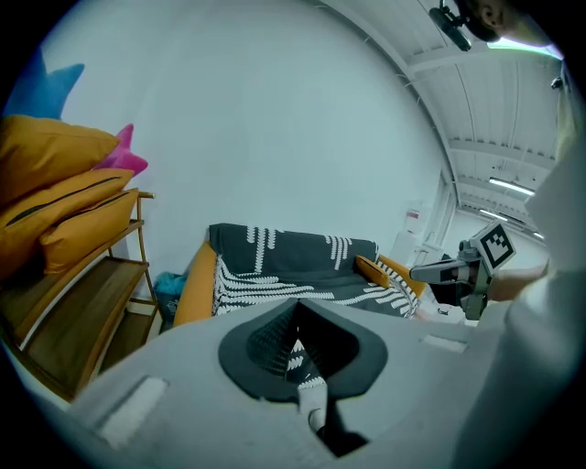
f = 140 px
Along the optical axis, pixel (397, 234) is offset behind the blanket at (293, 265) by 697 mm.
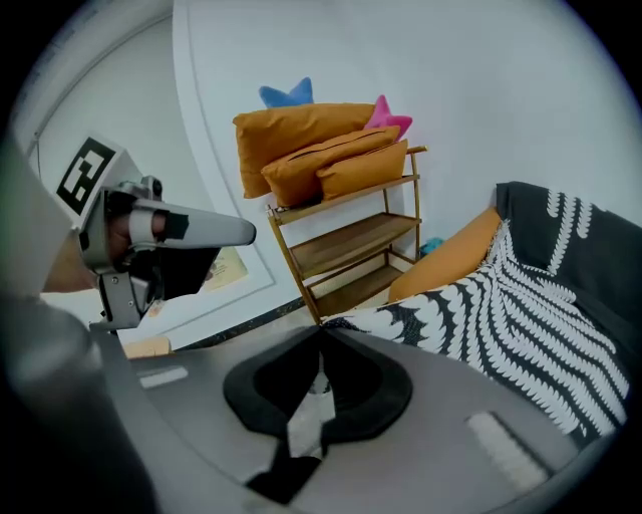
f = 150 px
Along the optical axis, pixel (381, 280) is offset behind pixel (310, 213) by 510 mm.
